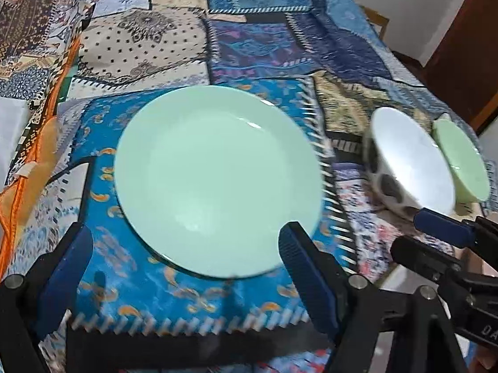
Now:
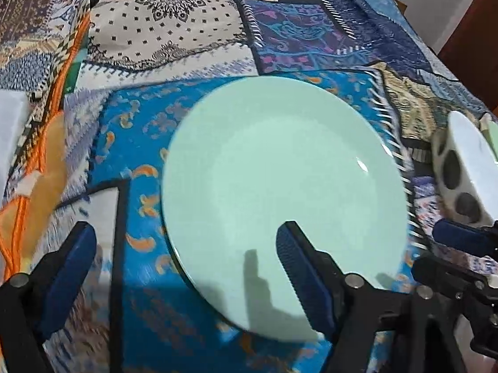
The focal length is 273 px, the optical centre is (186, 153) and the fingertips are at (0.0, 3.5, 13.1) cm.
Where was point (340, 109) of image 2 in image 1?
[266, 109]
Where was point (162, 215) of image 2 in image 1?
[115, 179]
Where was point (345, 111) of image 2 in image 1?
[268, 110]
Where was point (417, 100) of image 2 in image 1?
[347, 100]
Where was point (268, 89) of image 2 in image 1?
[202, 95]
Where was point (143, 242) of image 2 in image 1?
[101, 196]
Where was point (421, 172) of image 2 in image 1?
[344, 159]
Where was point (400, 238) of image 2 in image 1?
[314, 210]
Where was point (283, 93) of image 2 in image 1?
[215, 98]
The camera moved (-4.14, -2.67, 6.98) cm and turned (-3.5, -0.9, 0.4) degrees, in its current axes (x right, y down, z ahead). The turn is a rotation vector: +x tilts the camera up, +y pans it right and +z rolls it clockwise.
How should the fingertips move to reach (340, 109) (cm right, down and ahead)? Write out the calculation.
Same point in image 1: (266, 109)
Lens distortion: too large to triangulate
Depth ≈ 19.4 cm
Right of the camera ≈ 12.5 cm
Down from the camera ≈ -3.6 cm
Offset = (right, down, depth) - fingertips = (12.5, -3.6, 19.4) - (0.0, 3.5, 13.1) = (12.5, -7.1, 6.3) cm
Would the fingertips close on that exact spot? no
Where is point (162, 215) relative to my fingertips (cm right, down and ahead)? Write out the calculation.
Same point in image 1: (115, 179)
Lens distortion: small
Corrected for the turn = (115, 179) rotated by (3.5, 0.9, -0.4) degrees = (120, 163)
Disparity in y = 163 - 215 = -52 px
Pixels from centre = 163 - 153 = 10 px
Depth = (focal length · move down - pixels from centre · move ahead) / disparity = (273 · (-2.67) - 10 · 6.98) / (-52) = (-728.91 - 69.8) / (-52) = -798.71 / (-52) = 15.4 cm
Right of the camera = (x - centre x) · depth / focal length = (162 - 186) · 15.4 / 273 = -1.4 cm
Down from the camera = (y - centre y) · depth / focal length = (215 - 153) · 15.4 / 273 = 3.5 cm
Offset = (right, down, depth) - fingertips = (-1.4, 3.5, 15.4) - (0.0, 3.5, 13.1) = (-1.4, 0.0, 2.3) cm
Would the fingertips close on that exact spot? no
